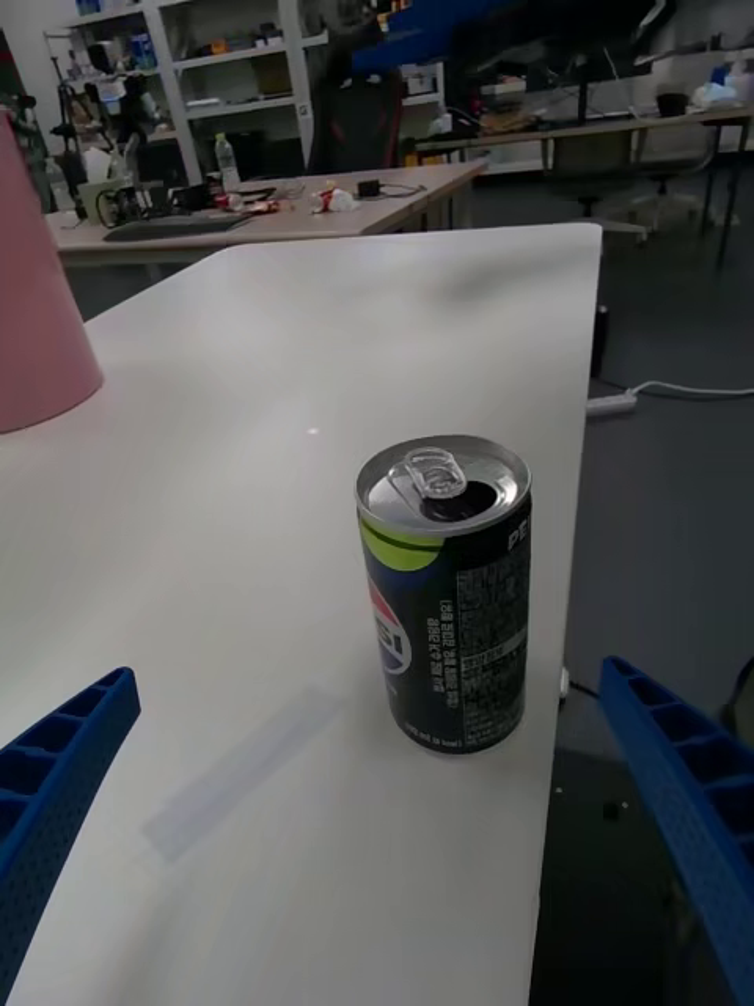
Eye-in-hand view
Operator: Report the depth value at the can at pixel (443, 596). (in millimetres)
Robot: Its depth is about 179 mm.
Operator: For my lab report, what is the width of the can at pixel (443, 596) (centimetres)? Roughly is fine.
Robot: Close to 5 cm.
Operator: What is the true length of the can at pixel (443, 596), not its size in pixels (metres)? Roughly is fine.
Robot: About 0.11 m, I think.
